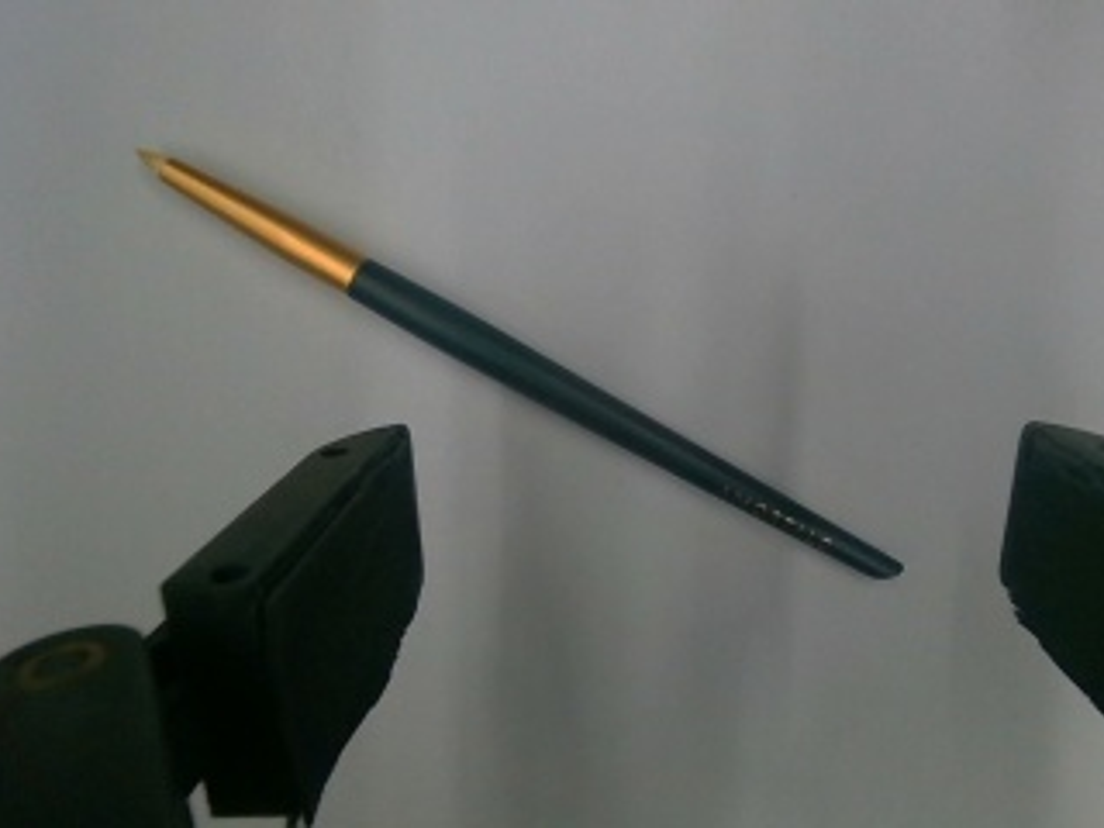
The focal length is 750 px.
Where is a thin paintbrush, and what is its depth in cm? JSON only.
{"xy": [570, 391], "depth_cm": 13.1}
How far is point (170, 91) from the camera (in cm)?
12.5
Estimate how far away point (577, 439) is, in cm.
13.6
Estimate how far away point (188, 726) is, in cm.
6.1
